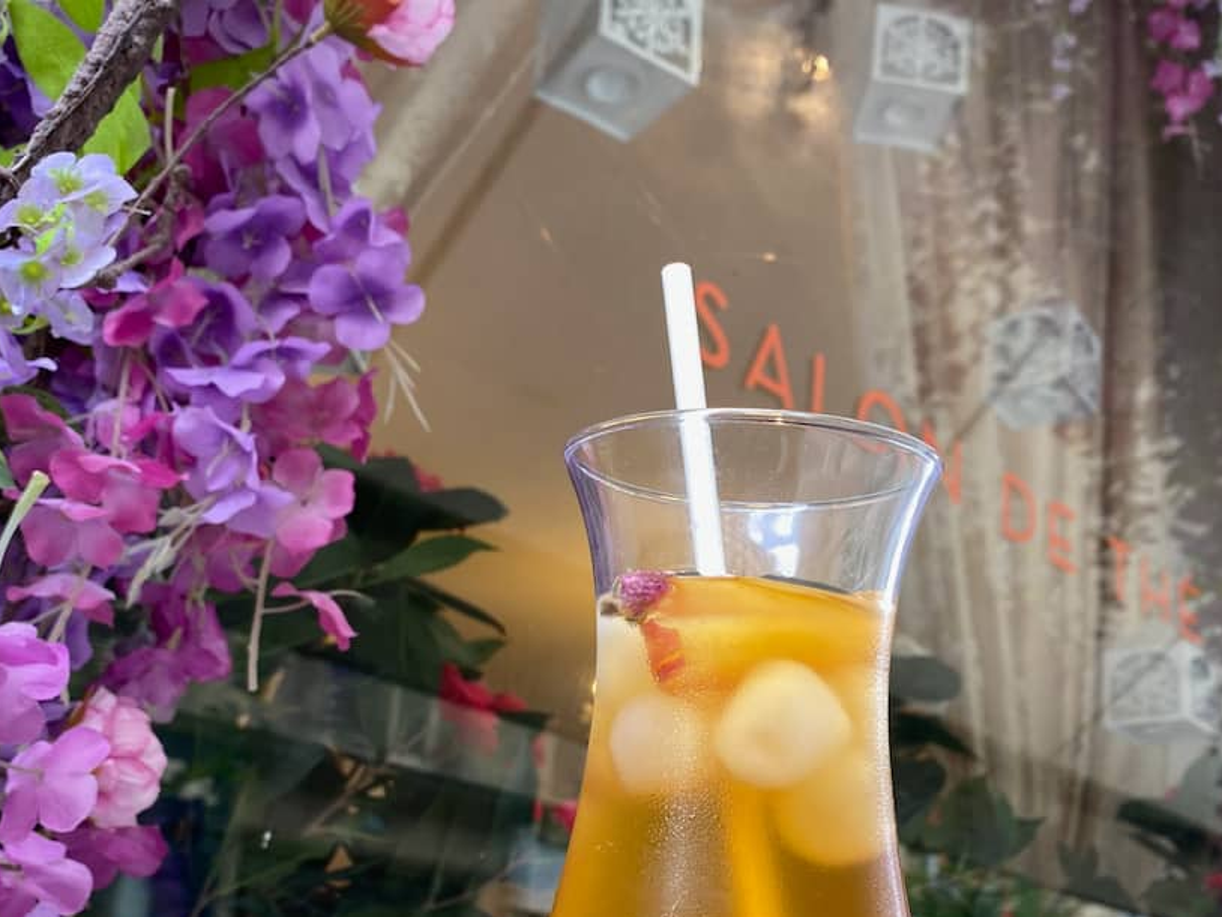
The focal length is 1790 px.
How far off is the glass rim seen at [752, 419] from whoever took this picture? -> Around 0.360 m
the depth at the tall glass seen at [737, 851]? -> Around 0.344 m
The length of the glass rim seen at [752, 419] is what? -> Around 0.076 m
